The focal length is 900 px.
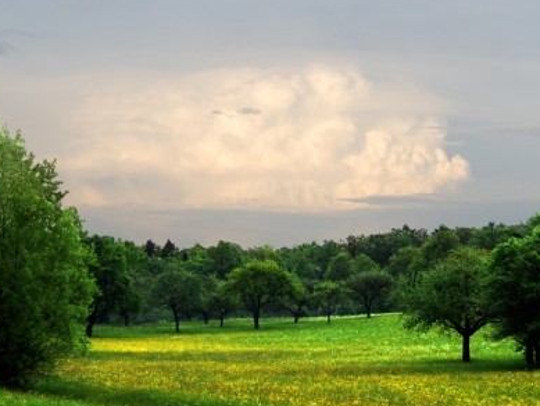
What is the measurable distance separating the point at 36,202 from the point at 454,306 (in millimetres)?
35217

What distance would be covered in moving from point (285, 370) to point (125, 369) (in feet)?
33.3

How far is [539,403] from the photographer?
36.8m

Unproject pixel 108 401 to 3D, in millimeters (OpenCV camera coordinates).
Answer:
(-6864, 8506, 38542)

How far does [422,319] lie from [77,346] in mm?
31948

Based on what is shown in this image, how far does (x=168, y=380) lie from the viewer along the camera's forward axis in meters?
46.4

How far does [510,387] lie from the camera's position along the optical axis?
4364 centimetres

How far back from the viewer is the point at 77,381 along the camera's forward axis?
44580mm

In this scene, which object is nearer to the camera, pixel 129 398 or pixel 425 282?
pixel 129 398

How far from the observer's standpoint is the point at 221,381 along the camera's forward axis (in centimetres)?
4601

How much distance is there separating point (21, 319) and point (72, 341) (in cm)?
300

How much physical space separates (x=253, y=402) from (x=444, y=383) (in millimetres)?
14411

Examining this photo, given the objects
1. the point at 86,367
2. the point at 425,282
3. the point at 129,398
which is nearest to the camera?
the point at 129,398

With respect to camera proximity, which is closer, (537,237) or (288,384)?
(288,384)

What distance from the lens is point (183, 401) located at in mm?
36757

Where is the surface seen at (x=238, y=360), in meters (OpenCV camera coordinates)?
(-2.47, 12.47, 70.44)

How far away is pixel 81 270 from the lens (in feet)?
147

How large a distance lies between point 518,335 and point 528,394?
20677mm

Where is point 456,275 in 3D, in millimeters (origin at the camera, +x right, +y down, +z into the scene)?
(14100, 5565, 67023)

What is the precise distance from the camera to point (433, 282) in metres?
67.5

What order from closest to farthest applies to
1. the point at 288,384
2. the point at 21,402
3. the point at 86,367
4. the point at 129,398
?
the point at 21,402 < the point at 129,398 < the point at 288,384 < the point at 86,367

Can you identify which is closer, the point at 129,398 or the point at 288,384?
the point at 129,398

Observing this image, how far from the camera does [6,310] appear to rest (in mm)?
41383
